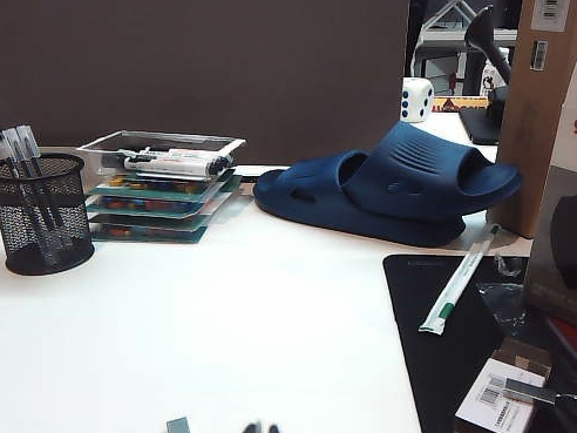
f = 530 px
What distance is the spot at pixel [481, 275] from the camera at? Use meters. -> 0.505 m.
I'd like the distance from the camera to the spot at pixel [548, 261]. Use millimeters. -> 425 mm.
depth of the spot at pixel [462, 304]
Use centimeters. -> 46.0 cm.
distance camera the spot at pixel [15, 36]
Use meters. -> 0.744 m.
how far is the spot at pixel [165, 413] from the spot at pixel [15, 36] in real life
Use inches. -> 24.1 in.
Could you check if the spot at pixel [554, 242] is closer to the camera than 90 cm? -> Yes.
